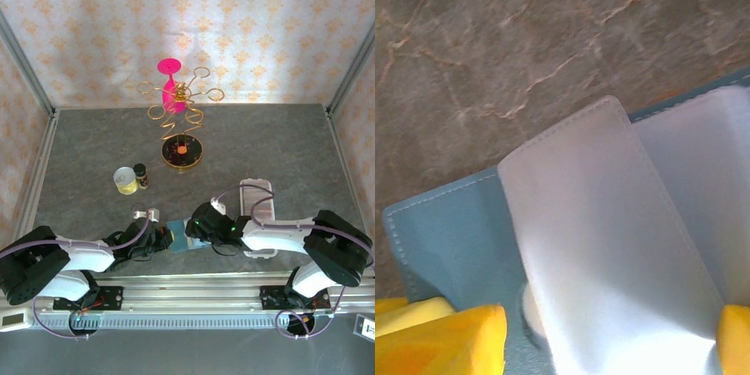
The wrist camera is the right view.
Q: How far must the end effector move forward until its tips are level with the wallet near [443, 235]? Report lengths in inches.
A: Approximately 1.8 in
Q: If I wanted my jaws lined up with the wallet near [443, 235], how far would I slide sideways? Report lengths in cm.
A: Left by 6.5 cm
